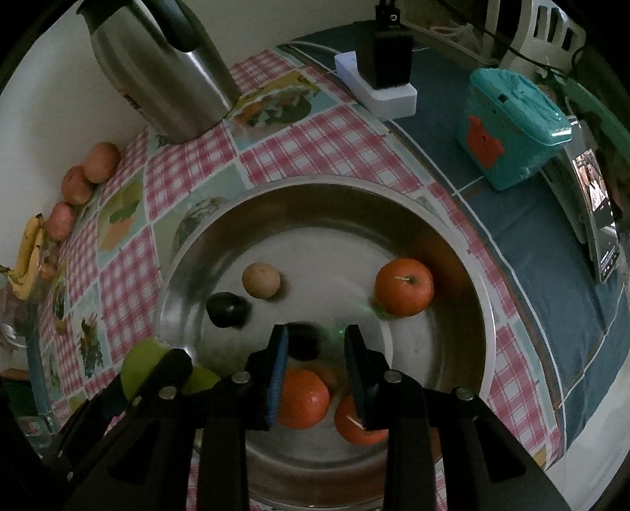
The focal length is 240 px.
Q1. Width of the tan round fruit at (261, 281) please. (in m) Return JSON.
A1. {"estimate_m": 0.027}

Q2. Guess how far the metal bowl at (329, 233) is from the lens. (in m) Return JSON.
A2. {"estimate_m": 0.172}

